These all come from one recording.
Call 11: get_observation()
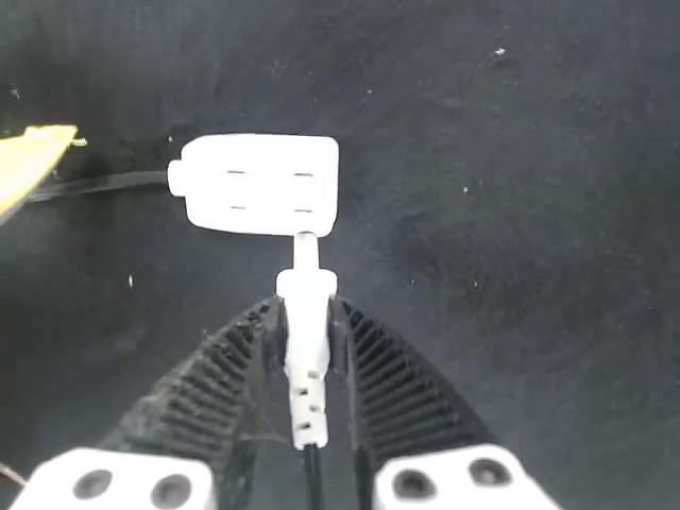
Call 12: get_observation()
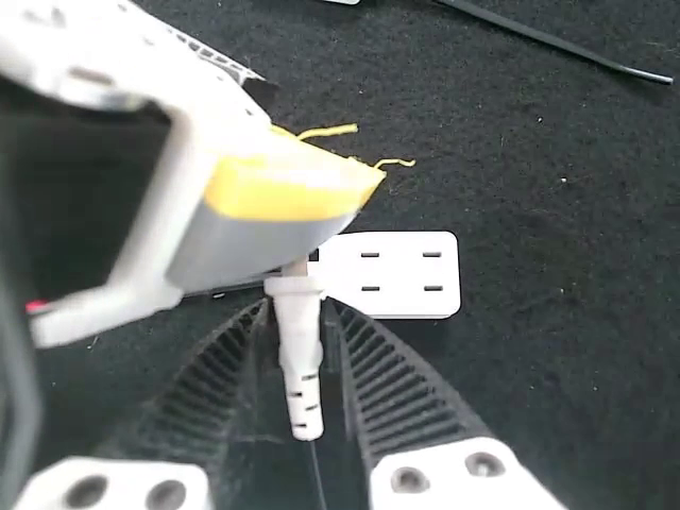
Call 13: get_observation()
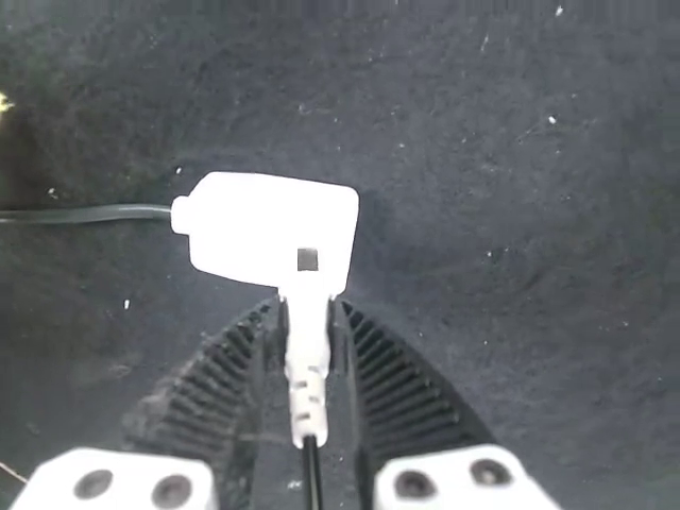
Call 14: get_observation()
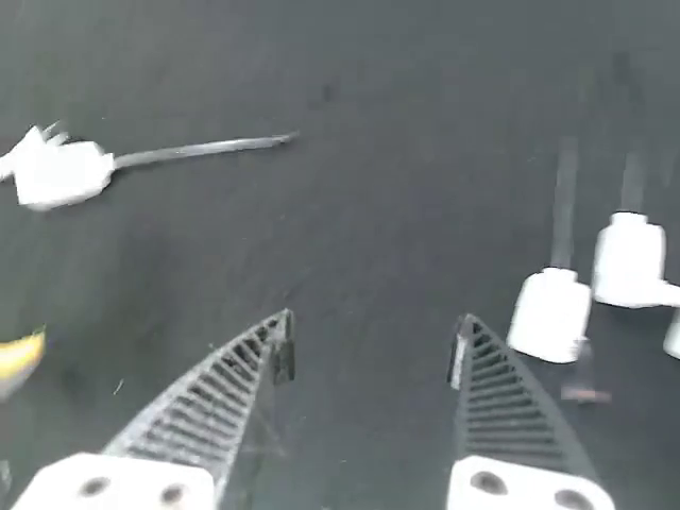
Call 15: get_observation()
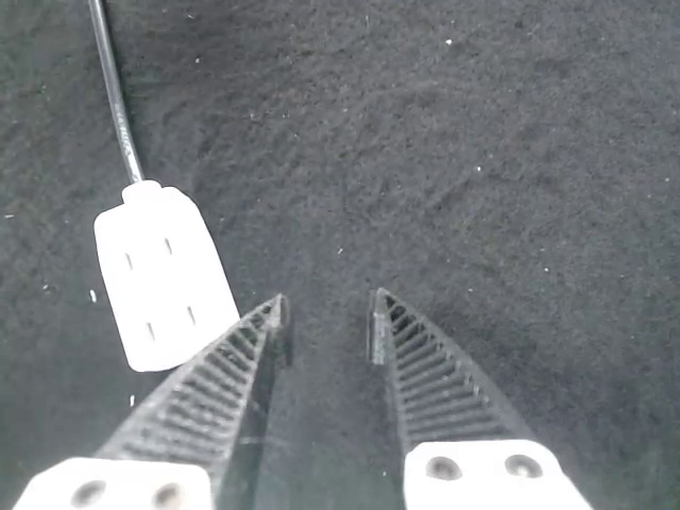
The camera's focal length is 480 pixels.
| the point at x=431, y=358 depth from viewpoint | 10.3 cm |
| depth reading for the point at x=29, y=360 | 15.4 cm |
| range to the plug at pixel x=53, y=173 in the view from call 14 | 33.5 cm |
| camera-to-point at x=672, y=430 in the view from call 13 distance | 19.7 cm |
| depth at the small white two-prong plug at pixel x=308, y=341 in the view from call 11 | 12.6 cm |
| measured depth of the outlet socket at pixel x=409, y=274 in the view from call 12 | 16.5 cm |
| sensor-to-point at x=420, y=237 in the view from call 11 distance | 17.9 cm |
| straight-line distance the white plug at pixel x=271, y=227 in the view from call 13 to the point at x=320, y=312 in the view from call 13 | 3.0 cm |
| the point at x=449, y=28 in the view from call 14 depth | 33.4 cm |
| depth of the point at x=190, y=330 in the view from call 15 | 13.3 cm |
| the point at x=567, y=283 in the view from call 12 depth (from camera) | 18.9 cm |
